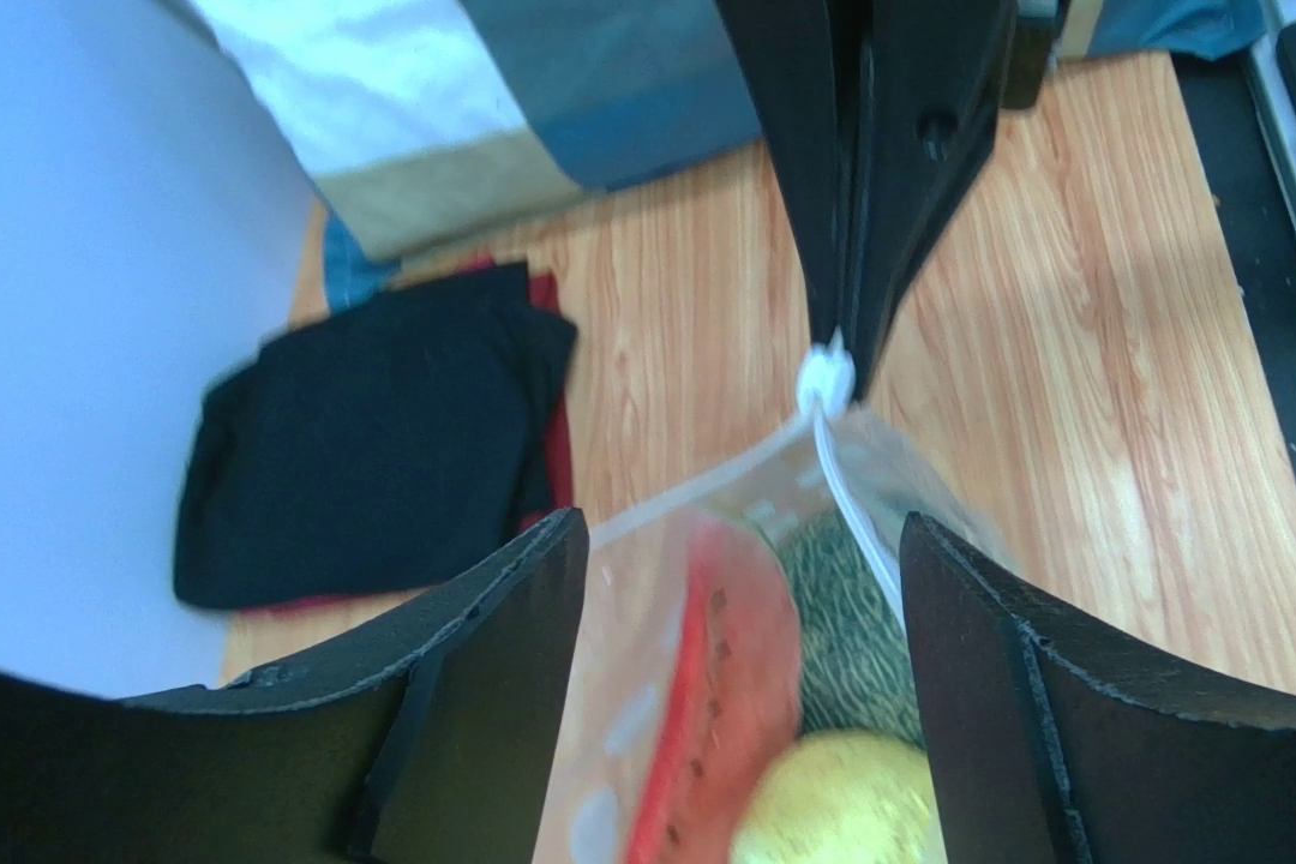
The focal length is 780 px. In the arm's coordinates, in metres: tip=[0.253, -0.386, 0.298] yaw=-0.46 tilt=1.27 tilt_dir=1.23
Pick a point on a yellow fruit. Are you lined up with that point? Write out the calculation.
Yellow fruit: at (840, 808)
Spot straight below the gripper: (960, 668)
Offset right in the image ≈ -0.016 m
Offset up in the image ≈ -0.055 m
Image right, in the arm's axes = (cos(yaw), sin(yaw)) = (cos(-0.46), sin(-0.46)) = (0.896, -0.444)
Image up, in the arm's axes = (-sin(yaw), cos(yaw)) = (0.444, 0.896)
Move = offset right × image right + offset up × image up = -0.016 × (0.896, -0.444) + (-0.055) × (0.444, 0.896) = (-0.039, -0.042) m
New position = tip + move = (0.253, -0.386) + (-0.039, -0.042) = (0.214, -0.428) m
Distance to move = √((-0.039)² + (-0.042)²) = 0.057 m
Lined up (within 0.02 m)? 0.057 ≥ 0.02, so no
